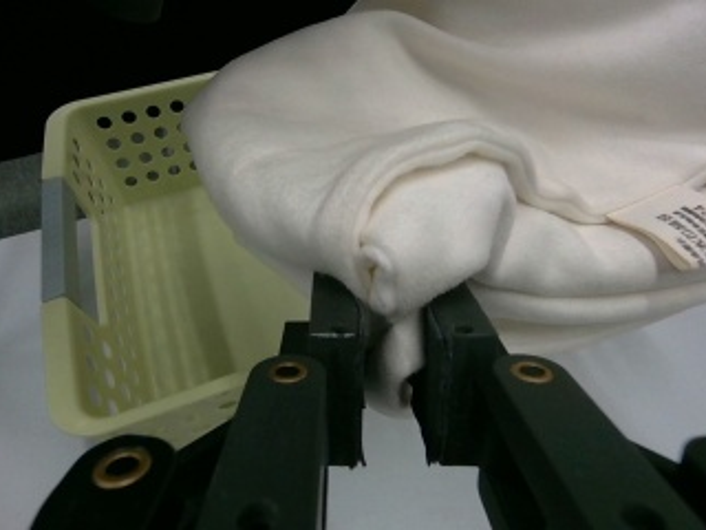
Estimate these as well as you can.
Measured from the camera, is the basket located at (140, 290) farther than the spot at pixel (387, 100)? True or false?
True.
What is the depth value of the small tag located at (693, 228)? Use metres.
0.104
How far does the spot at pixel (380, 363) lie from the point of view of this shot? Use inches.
3.6
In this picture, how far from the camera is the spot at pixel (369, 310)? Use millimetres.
91
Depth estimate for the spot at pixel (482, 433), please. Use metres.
0.077
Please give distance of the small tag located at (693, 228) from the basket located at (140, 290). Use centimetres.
28.0
